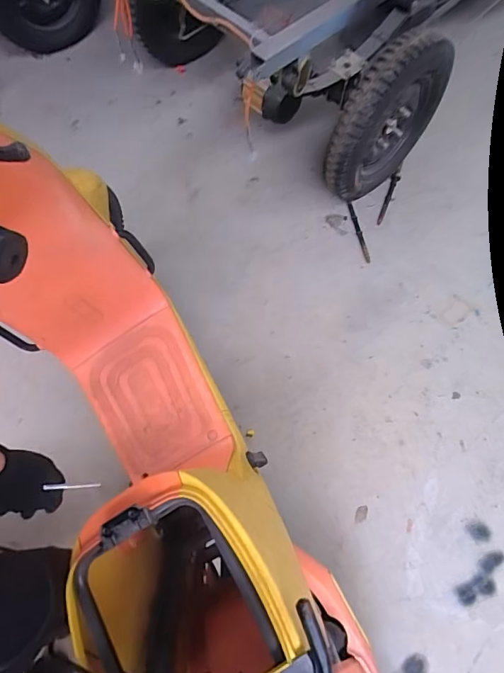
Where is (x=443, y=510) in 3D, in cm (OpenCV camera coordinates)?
(49.6, 45.0, 112.5)

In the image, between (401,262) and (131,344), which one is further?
(401,262)

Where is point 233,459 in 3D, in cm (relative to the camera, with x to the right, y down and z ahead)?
(-3.7, 24.5, 86.6)

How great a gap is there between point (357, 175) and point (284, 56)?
0.389 m

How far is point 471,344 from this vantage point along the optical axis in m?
1.269

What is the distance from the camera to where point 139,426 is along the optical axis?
96.4 cm

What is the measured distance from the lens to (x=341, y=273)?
1370 millimetres

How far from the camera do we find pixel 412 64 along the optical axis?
1015mm

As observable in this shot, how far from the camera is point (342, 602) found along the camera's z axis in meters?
0.840

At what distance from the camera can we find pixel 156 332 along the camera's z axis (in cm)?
100.3

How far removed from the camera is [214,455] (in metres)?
0.892

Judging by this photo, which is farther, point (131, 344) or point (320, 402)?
point (320, 402)

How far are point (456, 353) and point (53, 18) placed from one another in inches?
74.31

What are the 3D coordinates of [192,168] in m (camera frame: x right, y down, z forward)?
(-0.206, -0.578, 1.499)

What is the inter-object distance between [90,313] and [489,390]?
1074mm

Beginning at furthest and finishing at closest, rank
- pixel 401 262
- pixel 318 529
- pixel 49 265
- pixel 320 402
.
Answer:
1. pixel 401 262
2. pixel 320 402
3. pixel 318 529
4. pixel 49 265

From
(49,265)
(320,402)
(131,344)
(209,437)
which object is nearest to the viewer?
(49,265)

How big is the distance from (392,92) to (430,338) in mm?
665

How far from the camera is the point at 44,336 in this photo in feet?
3.102

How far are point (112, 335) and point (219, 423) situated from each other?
1.059 feet

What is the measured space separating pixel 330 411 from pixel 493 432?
0.441 meters

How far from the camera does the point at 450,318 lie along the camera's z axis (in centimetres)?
129.5
